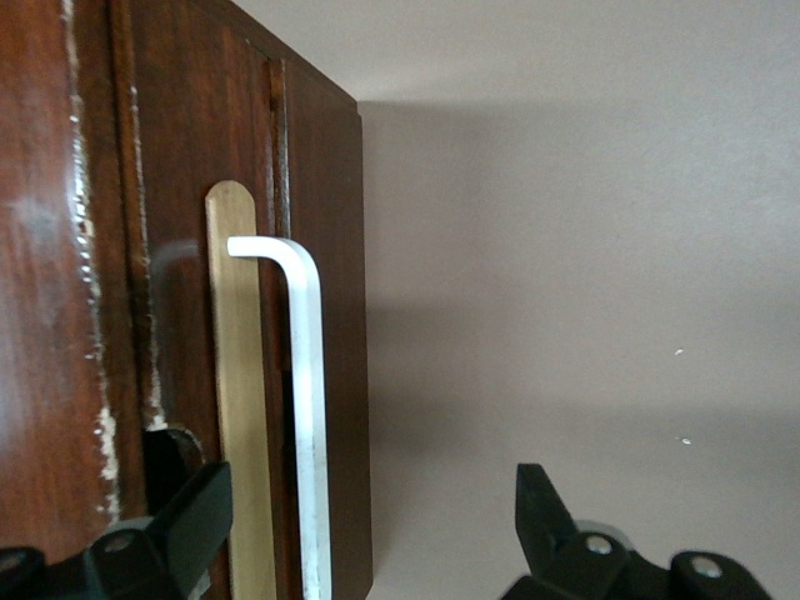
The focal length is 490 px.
- distance from camera to the white handle: 0.175 m
- the white handle left/right of gripper: Left
- Up/down (gripper camera) from the gripper's centerline to the white handle: Up
